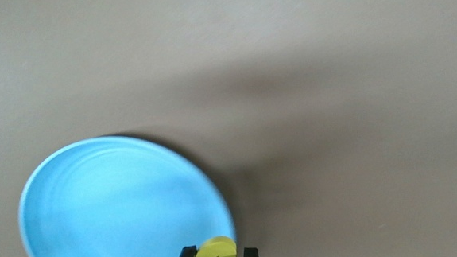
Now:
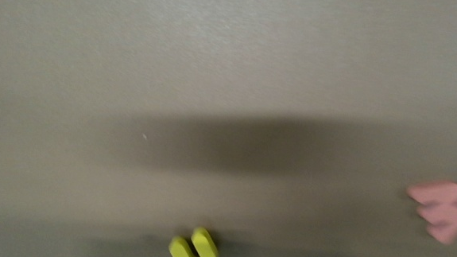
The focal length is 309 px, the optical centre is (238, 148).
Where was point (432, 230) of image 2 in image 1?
out of view
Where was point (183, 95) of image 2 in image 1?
[398, 200]
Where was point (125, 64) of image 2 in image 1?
[363, 193]
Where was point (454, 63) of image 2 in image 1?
out of view
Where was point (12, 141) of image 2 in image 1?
[302, 246]
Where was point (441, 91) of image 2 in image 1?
out of view
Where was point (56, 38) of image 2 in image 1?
[323, 190]
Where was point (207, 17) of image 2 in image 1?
[406, 158]
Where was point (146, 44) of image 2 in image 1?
[374, 180]
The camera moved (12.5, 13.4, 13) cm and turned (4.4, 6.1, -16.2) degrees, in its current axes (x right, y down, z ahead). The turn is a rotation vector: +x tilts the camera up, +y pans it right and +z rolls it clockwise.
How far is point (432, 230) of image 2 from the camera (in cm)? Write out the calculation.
In image 1: out of view, so can't triangulate
Depth by eye ≈ 17.5 cm
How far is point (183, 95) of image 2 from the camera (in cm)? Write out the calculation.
In image 1: (398, 200)
Lens distortion: small
Corrected for the turn = (398, 200) rotated by (-4.4, -6.1, 16.2) degrees = (338, 259)
Disparity in y = 259 - 95 = 164 px
Pixels from centre = 259 - 148 = 111 px
Depth = (focal length × move down - pixels from centre × move ahead) / disparity = (309 × 13.4 - 111 × 13) / 164 = (4140.6 - 1443) / 164 = 2697.6 / 164 = 16.4 cm
